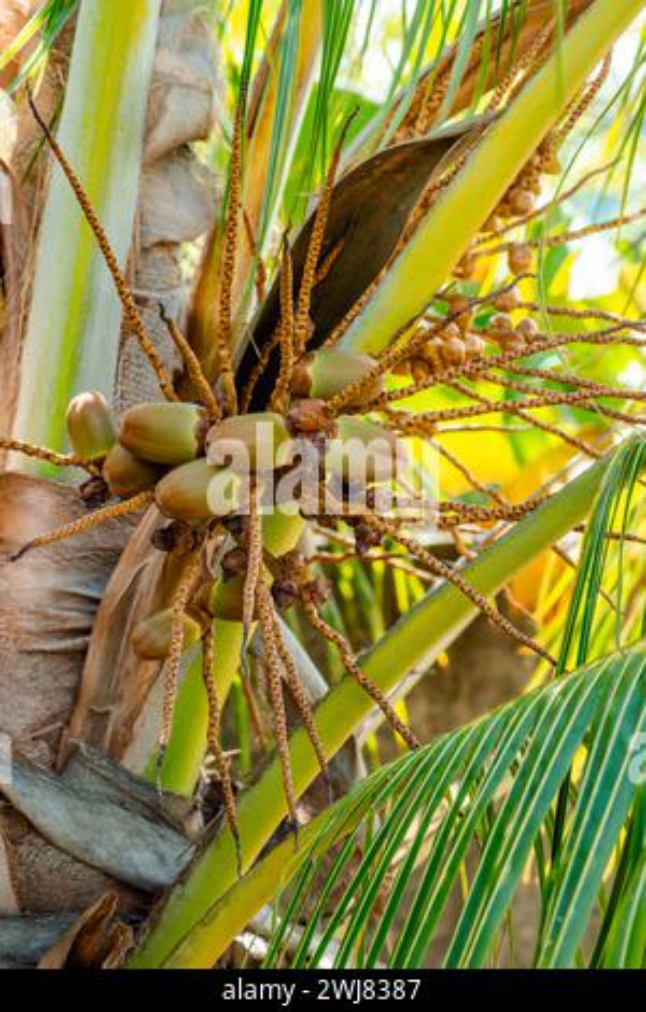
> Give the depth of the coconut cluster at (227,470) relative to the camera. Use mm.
2637 mm
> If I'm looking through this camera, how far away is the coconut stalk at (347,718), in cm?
285.0 cm
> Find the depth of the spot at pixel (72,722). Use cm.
309.6 cm
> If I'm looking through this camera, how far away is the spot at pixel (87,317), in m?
3.169 m
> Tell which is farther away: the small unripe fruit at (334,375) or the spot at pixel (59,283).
The spot at pixel (59,283)
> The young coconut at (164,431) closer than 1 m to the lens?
No
